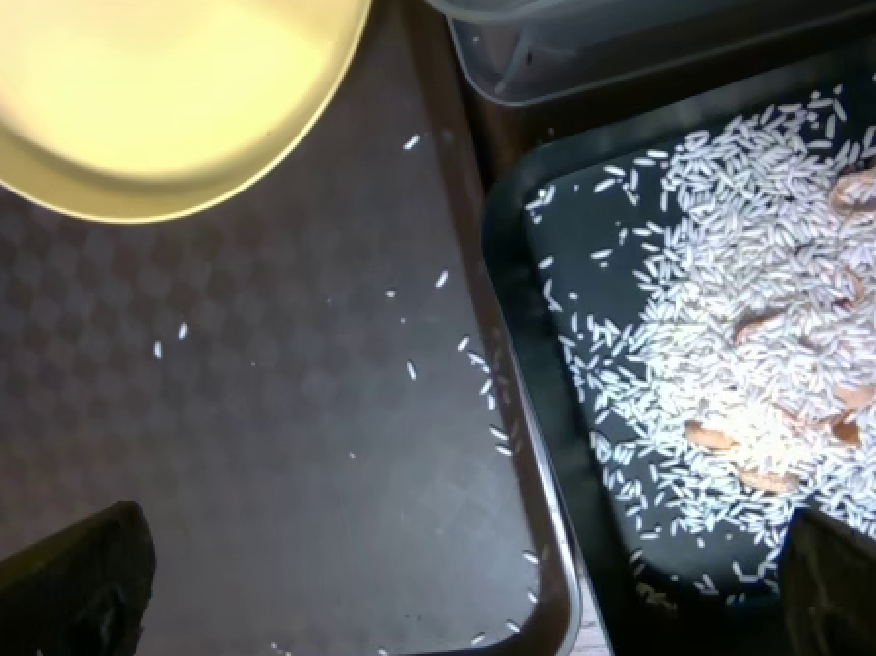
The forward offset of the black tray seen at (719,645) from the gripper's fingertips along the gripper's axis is 9 centimetres.
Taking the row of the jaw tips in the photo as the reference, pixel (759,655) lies below it.
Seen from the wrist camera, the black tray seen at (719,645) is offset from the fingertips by 9 centimetres right.
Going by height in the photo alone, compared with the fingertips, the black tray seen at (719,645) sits lower.
